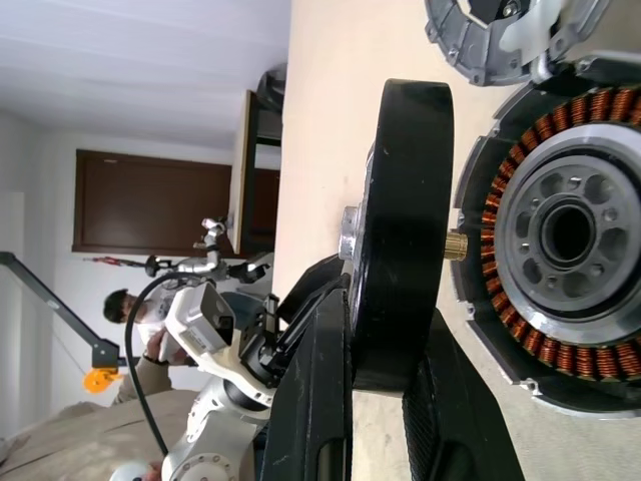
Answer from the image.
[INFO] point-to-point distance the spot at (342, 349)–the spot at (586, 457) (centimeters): 12.4
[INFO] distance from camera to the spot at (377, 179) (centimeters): 7.0
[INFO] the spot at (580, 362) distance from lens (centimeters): 11.6
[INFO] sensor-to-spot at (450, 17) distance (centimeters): 13.3
